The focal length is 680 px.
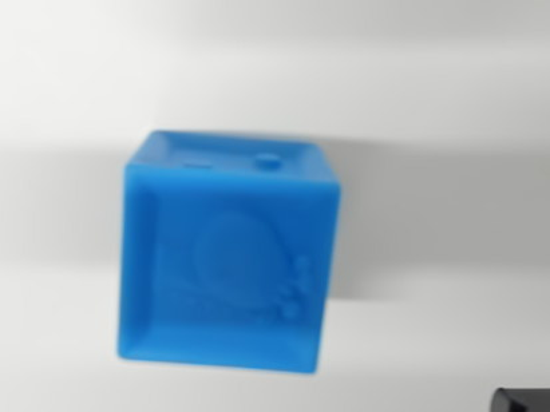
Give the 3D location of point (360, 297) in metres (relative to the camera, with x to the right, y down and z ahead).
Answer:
(0.029, 0.031, 0.229)

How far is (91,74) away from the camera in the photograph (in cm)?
20.5

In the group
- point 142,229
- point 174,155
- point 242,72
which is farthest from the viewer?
point 242,72

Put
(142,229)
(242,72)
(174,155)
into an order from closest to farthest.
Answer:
(142,229) < (174,155) < (242,72)

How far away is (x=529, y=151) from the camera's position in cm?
22.0

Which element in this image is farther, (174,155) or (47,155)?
(47,155)

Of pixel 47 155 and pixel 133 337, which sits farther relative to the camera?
pixel 47 155

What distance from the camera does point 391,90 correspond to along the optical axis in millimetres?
212

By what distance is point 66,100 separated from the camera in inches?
8.13

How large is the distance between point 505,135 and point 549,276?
51mm

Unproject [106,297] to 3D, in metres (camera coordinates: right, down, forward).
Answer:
(-0.057, 0.031, 0.224)

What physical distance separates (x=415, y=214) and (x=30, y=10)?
0.135m

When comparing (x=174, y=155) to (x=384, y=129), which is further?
(x=384, y=129)

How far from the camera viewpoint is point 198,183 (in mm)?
163

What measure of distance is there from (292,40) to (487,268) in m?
0.098

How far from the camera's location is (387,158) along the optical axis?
217mm

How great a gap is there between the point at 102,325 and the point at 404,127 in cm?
11.9

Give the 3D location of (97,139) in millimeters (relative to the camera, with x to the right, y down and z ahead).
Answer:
(-56, -21, 210)

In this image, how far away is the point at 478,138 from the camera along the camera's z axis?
218mm

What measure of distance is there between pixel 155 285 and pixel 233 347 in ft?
0.084

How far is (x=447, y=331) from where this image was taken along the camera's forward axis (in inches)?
9.22

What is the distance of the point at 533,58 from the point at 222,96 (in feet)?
0.310

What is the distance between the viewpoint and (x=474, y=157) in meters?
0.219
